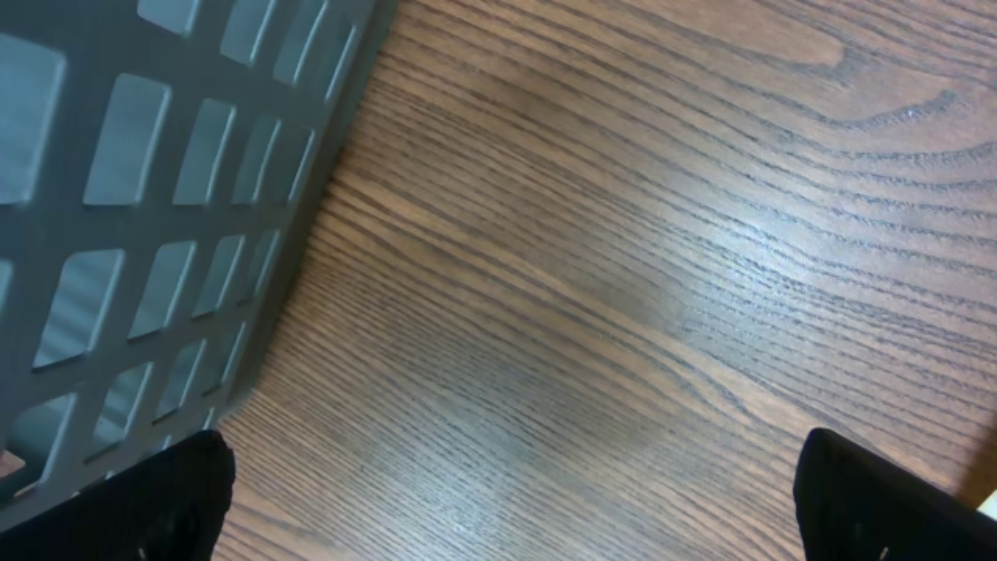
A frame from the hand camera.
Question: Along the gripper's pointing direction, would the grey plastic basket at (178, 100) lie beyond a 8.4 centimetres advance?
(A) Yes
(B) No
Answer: (B) No

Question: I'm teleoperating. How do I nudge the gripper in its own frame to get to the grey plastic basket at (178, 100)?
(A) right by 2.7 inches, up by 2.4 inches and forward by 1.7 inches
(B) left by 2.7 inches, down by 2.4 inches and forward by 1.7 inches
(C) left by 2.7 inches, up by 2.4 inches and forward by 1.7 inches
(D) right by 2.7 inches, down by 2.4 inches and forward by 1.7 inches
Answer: (C) left by 2.7 inches, up by 2.4 inches and forward by 1.7 inches

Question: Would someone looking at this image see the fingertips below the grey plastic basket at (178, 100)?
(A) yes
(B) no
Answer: (A) yes

